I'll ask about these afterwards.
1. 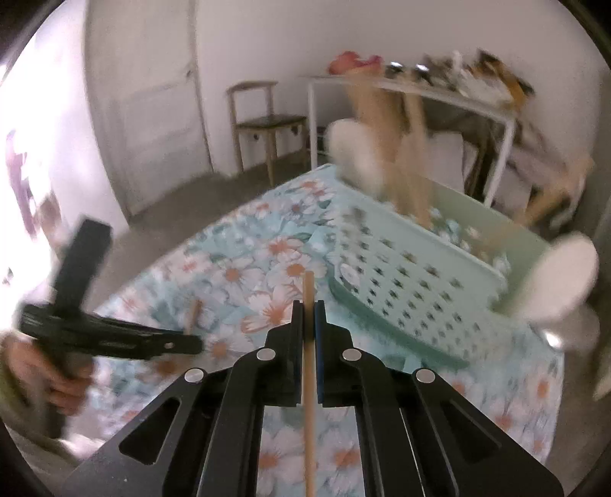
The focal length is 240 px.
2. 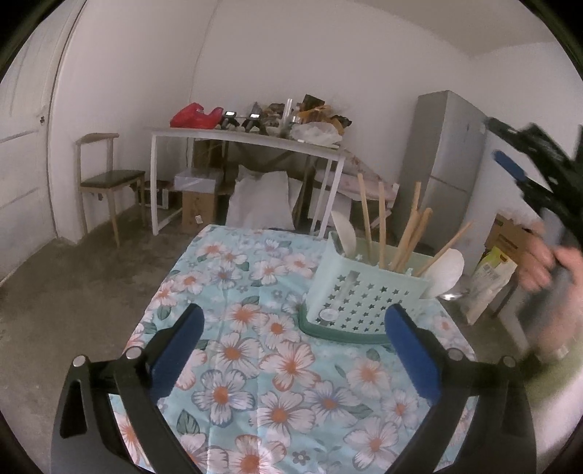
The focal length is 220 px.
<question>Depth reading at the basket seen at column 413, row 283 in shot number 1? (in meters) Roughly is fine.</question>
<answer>0.15 m</answer>
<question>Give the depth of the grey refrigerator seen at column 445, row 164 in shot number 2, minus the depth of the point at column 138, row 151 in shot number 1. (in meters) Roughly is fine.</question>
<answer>0.36 m</answer>
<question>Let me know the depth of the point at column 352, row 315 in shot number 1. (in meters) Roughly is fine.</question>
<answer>0.23 m</answer>
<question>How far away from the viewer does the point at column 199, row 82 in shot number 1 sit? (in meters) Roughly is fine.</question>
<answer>1.19 m</answer>
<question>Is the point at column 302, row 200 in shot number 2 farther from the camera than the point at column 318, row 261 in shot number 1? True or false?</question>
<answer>True</answer>
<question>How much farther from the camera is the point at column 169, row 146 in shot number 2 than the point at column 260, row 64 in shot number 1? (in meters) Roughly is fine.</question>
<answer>0.52 m</answer>
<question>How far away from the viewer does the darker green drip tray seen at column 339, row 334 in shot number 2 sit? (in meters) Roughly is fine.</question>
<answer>0.30 m</answer>
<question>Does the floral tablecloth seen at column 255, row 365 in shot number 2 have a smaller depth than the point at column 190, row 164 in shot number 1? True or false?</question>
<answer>True</answer>
